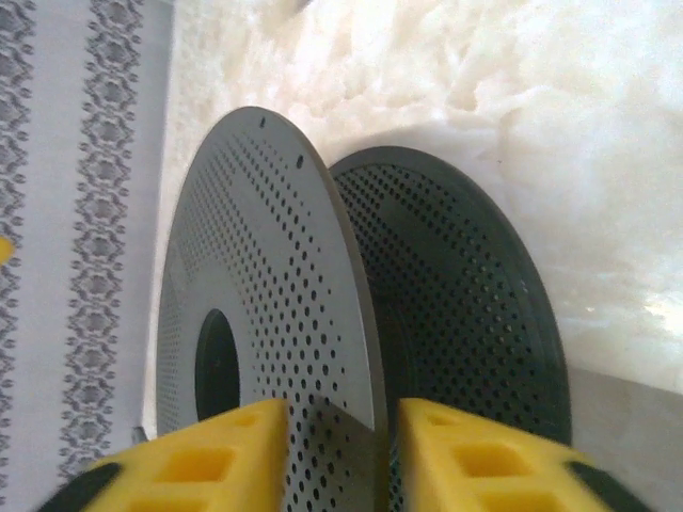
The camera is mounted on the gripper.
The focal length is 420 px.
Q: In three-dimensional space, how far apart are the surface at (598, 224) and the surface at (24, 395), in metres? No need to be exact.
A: 0.78
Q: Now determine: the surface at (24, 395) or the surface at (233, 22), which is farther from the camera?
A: surface at (24, 395)
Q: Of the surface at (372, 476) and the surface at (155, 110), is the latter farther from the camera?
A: yes
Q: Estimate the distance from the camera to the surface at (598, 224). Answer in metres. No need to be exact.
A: 0.11
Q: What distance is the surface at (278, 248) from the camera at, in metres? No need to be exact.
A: 0.11
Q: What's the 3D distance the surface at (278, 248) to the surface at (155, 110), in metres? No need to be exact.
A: 0.68
